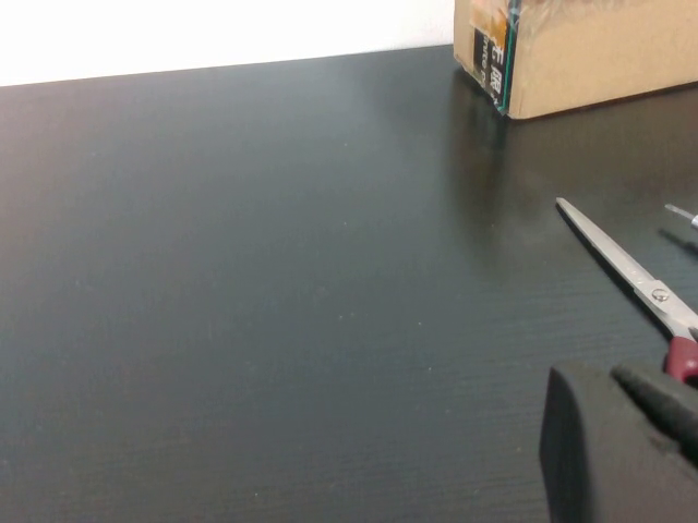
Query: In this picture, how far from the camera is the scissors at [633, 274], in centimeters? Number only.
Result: 33.2
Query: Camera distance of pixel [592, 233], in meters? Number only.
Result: 0.361
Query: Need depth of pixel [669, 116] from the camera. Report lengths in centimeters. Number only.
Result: 46.0
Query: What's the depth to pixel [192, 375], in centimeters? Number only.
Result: 30.5
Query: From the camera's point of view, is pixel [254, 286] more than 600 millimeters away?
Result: no
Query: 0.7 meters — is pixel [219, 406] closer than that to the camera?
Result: yes
